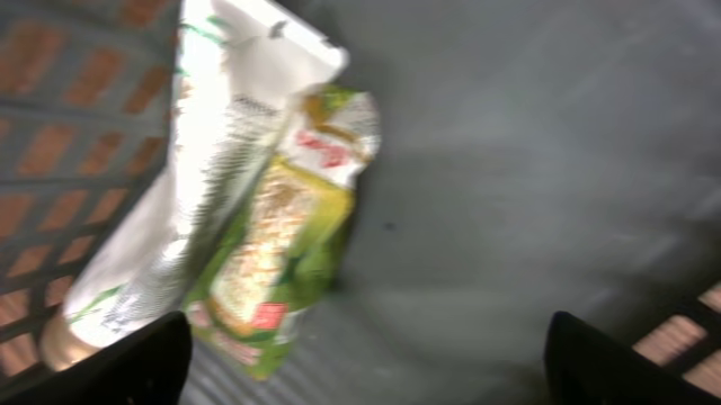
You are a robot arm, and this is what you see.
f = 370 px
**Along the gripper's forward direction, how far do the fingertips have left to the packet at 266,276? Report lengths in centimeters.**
~5.0 centimetres

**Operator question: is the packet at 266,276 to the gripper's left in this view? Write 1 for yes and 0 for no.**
1

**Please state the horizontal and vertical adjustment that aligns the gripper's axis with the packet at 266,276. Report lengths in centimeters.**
left 3.8 centimetres; down 2.0 centimetres

